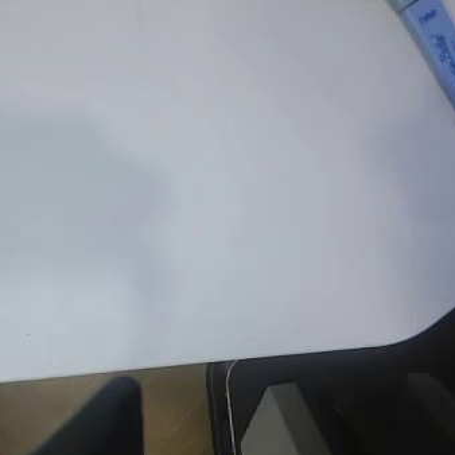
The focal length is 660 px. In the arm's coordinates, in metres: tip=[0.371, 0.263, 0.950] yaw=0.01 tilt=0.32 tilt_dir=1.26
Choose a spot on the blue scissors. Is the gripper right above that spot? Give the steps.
Blue scissors: at (424, 27)
Spot straight below the gripper: (222, 291)
Gap right in the picture ≈ 0.090 m
Gap up in the picture ≈ 0.119 m
Picture right, in the arm's axes = (cos(yaw), sin(yaw)) = (cos(0.01), sin(0.01)) = (1.000, 0.010)
Picture up, in the arm's axes = (-sin(yaw), cos(yaw)) = (-0.010, 1.000)
Move = gap right * picture right + gap up * picture up = 0.090 * (1.000, 0.010) + 0.119 * (-0.010, 1.000) = (0.089, 0.120) m
Goal = tip + move = (0.371, 0.263) + (0.089, 0.120) = (0.460, 0.383) m
Distance to move = sqrt(0.089^2 + 0.120^2) = 0.149 m
Lined up (within 0.02 m)? 0.149 >= 0.02, so no
